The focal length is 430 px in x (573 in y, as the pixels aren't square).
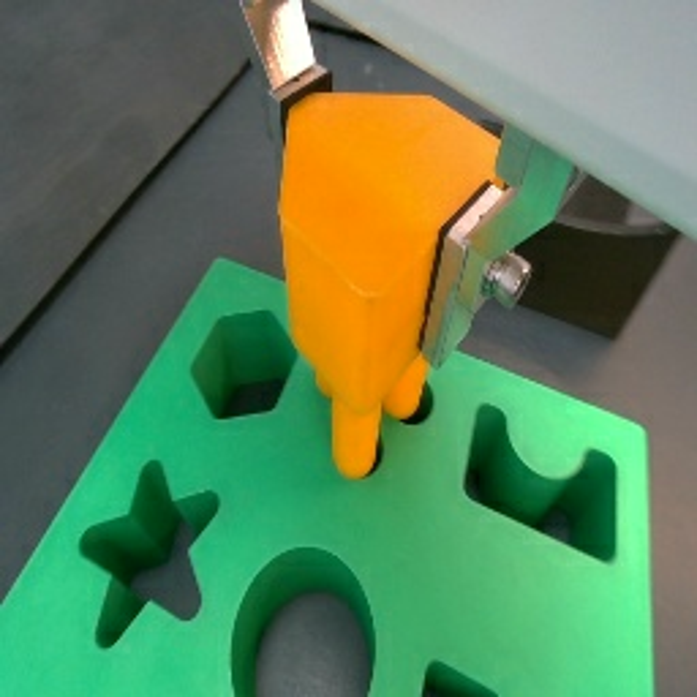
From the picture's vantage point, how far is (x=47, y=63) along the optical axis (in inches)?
12.16

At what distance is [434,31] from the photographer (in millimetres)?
74

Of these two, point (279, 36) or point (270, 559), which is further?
point (270, 559)

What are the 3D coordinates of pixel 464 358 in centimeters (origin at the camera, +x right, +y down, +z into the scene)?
(6.2, 0.2, 21.4)

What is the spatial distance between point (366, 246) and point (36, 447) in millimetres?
240

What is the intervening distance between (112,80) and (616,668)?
16.72 inches

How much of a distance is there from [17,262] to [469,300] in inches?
12.23

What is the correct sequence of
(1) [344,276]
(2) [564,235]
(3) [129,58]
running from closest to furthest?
1. (1) [344,276]
2. (2) [564,235]
3. (3) [129,58]

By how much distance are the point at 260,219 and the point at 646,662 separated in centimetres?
30.6

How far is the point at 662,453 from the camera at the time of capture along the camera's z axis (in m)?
0.242

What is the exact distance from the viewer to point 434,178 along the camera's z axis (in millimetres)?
119

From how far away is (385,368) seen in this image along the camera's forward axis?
5.00 inches

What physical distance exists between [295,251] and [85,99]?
12.15 inches

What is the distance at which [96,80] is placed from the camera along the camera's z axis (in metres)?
0.334

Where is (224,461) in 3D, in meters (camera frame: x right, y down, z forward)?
(-0.051, 0.037, 0.189)

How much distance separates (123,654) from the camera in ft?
0.504

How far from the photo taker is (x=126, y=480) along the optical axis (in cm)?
18.4

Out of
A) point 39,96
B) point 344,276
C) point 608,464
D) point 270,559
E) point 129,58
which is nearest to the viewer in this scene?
point 344,276

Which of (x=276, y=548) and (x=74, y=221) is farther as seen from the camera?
(x=74, y=221)

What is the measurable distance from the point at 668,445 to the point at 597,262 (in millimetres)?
89

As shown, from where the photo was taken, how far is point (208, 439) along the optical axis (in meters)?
0.194

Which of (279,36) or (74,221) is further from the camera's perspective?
(74,221)

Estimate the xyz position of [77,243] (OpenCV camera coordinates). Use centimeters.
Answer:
(-20.0, -6.2, 32.1)
